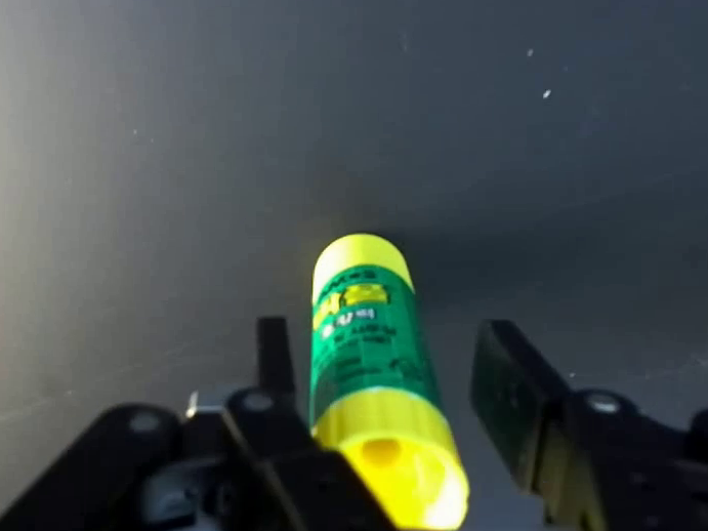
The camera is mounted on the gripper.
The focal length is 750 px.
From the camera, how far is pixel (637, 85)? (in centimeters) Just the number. 23.3
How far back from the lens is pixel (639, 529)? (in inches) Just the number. 3.6
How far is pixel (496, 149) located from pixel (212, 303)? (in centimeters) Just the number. 10.5
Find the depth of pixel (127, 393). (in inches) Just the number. 10.5
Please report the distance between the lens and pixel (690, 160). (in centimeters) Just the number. 24.2
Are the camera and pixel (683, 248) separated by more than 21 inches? No
